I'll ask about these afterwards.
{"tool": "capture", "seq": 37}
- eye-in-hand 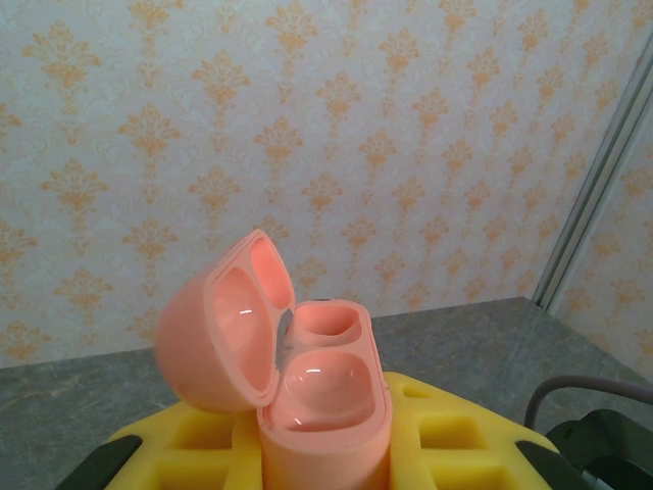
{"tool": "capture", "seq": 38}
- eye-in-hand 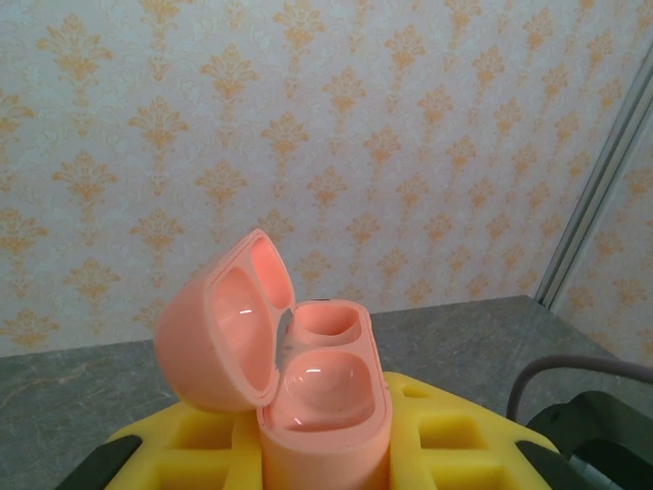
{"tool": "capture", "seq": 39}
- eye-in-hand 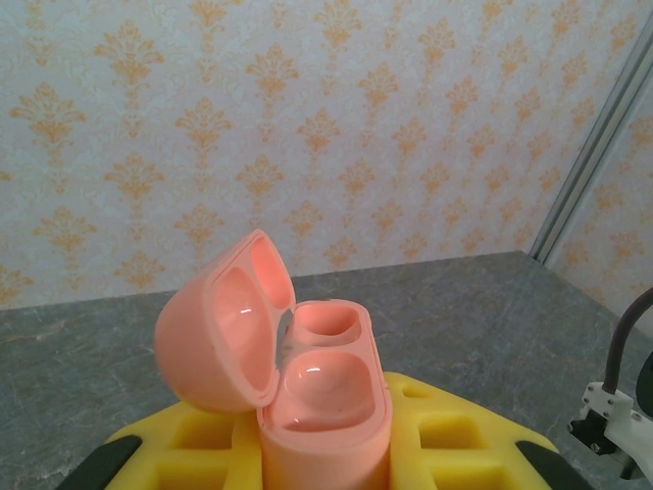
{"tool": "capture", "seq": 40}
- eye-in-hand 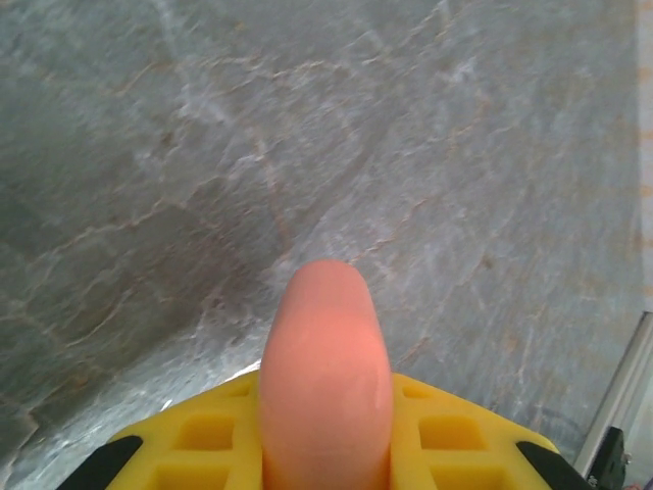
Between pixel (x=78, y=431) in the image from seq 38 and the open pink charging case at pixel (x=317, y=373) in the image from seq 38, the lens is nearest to the open pink charging case at pixel (x=317, y=373) in the image from seq 38.
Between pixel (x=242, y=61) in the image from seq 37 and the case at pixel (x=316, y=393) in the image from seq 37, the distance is 16.8 inches.
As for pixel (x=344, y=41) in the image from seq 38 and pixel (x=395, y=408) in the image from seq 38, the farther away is pixel (x=344, y=41) in the image from seq 38.
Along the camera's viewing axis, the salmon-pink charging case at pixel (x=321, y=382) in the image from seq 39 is 3.0 inches out.
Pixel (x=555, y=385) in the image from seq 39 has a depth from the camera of 20.0 inches.
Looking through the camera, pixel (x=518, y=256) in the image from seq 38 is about 31.0 inches away.
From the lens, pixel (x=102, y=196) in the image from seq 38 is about 17.2 inches away.
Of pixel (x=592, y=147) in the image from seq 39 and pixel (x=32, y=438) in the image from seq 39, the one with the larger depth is pixel (x=592, y=147) in the image from seq 39.
